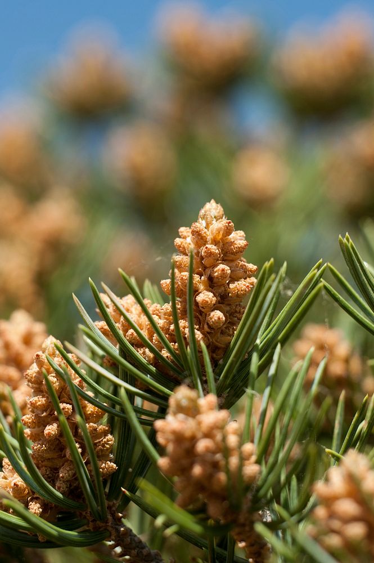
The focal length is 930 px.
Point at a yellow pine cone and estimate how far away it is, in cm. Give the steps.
Pixel: (208, 289)
Opposite edges: (145, 358), (240, 232)
Size in pixels = √((240 - 145)² + (358 - 232)²) = 158 px
Real size ≈ 4.2 cm
Distance from the camera = focal length · real size / size in pixels = 930 · 4.2 / 158 = 24.7 cm
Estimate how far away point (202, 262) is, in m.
0.245
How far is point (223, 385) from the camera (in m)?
0.240
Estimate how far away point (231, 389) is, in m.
0.246
